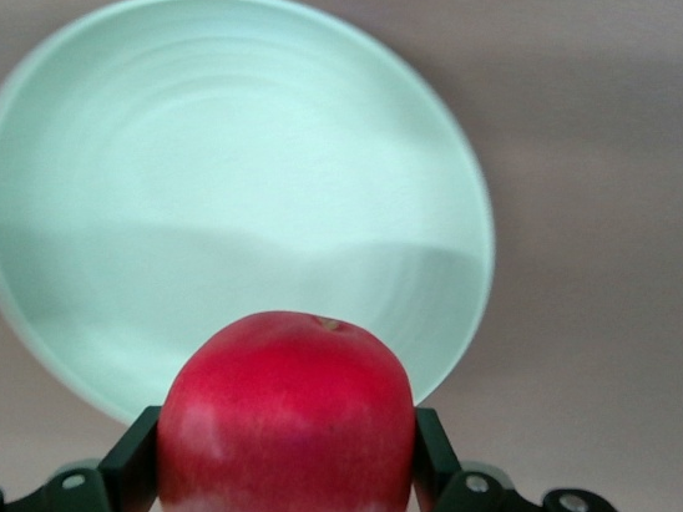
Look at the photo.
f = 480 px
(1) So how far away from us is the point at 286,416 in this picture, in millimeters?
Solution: 120
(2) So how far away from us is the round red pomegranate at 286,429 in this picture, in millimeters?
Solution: 119
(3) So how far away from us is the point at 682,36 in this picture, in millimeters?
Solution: 189
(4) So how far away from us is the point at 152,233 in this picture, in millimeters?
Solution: 227
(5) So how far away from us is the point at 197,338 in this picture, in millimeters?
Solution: 254
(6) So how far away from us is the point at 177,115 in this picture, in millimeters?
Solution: 202
